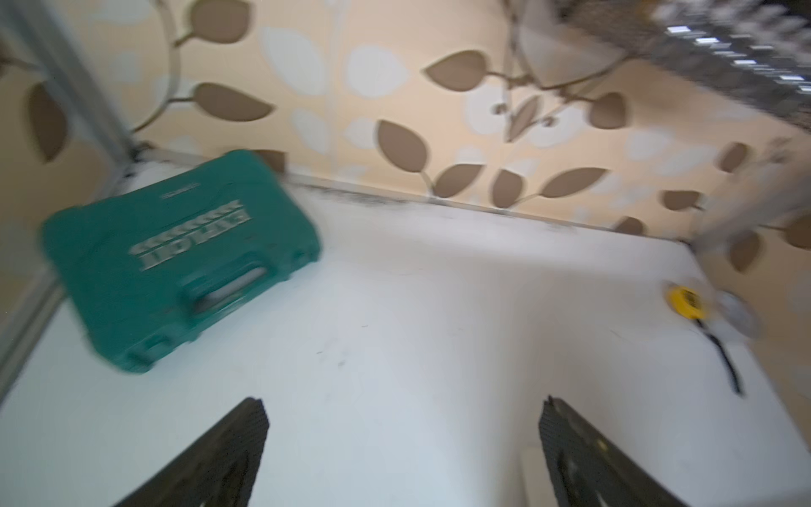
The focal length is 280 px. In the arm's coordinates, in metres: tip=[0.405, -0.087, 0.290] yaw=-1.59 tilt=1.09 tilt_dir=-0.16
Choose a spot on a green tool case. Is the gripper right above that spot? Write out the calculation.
Green tool case: pixel (164, 254)
Going straight down, the gripper lands at: (338, 445)
Error right in the picture ≈ -0.220 m
Error up in the picture ≈ 0.167 m
Picture right, in the arm's axes = (cos(yaw), sin(yaw)) = (cos(-1.59), sin(-1.59)) = (-0.019, -1.000)
Picture up, in the arm's axes = (-sin(yaw), cos(yaw)) = (1.000, -0.019)
Move = error right × picture right + error up × picture up = -0.220 × (-0.019, -1.000) + 0.167 × (1.000, -0.019) = (0.171, 0.217) m
Target = tip + move = (0.405, -0.087) + (0.171, 0.217) = (0.576, 0.130) m
Length of the move = √(0.171² + 0.217²) = 0.276 m
Lined up (within 0.02 m)? 0.276 ≥ 0.02, so no
